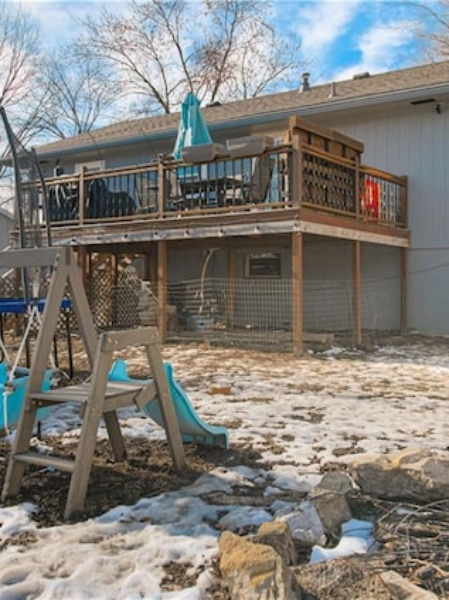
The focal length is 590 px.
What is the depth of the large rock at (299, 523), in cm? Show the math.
Endpoints: (296, 505), (322, 545)
Real size: about 22.0 cm
Size in the image = sqrt((322 - 296)^2 + (545 - 505)^2) = 48 px
Depth = focal length * real size / size in the image = 590 * 22.0 / 48 = 270.4 cm
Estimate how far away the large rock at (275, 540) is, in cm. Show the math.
Endpoints: (257, 529), (297, 556)
Real size: about 20.7 cm
Size in the image = sqrt((297 - 257)^2 + (556 - 529)^2) = 48 px
Depth = focal length * real size / size in the image = 590 * 20.7 / 48 = 254.4 cm
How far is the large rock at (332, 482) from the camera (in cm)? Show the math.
Endpoints: (313, 488), (355, 486)
Real size: about 22.4 cm
Size in the image = sqrt((355 - 313)^2 + (488 - 486)^2) = 42 px
Depth = focal length * real size / size in the image = 590 * 22.4 / 42 = 314.7 cm
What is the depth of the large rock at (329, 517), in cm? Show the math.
Endpoints: (318, 494), (336, 535)
Real size: about 21.6 cm
Size in the image = sqrt((336 - 318)^2 + (535 - 494)^2) = 45 px
Depth = focal length * real size / size in the image = 590 * 21.6 / 45 = 283.2 cm
